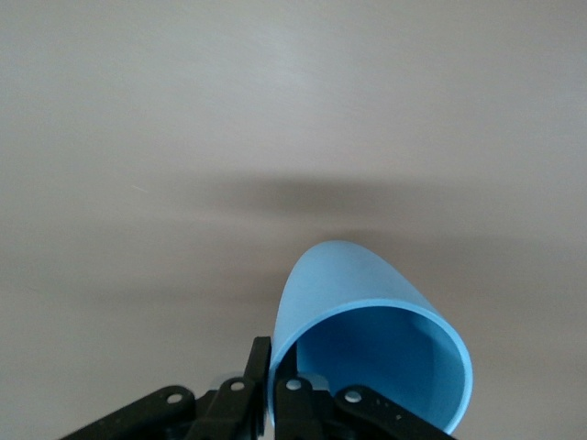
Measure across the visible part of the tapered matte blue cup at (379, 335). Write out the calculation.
Physical size ~ 7.1 cm
Opposite edges: (275, 328), (463, 342)
Apparent size = sqrt((463 - 275)**2 + (342 - 328)**2) = 189 px
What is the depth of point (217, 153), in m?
0.308
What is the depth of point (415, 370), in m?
0.170
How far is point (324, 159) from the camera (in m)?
0.310
